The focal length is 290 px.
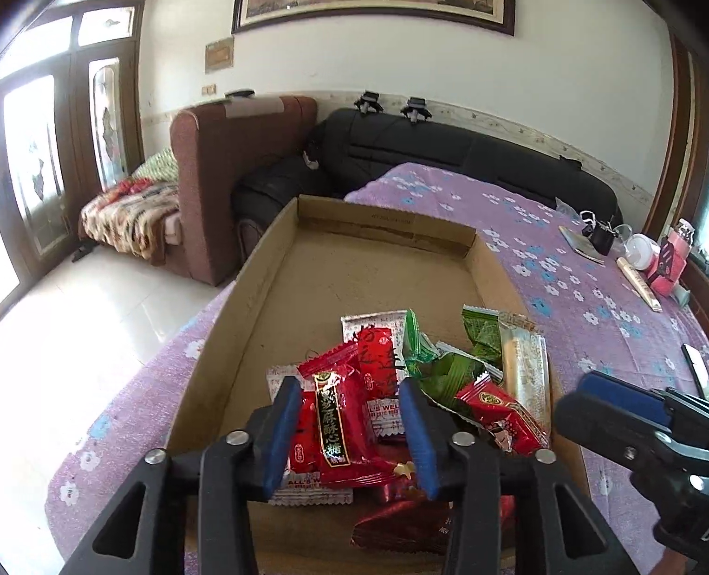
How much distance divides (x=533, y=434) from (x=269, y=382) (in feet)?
0.443

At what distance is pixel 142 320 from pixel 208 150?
877 mm

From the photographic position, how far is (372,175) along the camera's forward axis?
144.1 cm

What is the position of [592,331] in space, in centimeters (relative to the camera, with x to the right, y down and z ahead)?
(27.3, 4.3, 24.0)

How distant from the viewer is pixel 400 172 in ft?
1.900

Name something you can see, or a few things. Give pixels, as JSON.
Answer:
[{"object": "pale tiled floor", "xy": [75, 323]}]

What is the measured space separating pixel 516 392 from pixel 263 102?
4.938 feet

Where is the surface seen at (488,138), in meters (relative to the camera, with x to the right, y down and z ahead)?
(0.725, -0.823, 1.274)

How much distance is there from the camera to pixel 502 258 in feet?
1.074

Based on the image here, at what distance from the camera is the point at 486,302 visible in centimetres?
24.8

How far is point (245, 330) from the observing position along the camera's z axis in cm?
17.6

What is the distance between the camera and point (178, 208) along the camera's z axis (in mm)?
1220

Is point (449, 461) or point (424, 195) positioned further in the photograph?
point (424, 195)

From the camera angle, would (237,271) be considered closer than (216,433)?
No

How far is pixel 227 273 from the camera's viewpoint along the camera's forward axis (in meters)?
1.370

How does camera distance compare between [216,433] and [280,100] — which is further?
[280,100]

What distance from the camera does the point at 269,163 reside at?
4.466 feet

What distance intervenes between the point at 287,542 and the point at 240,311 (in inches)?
5.40
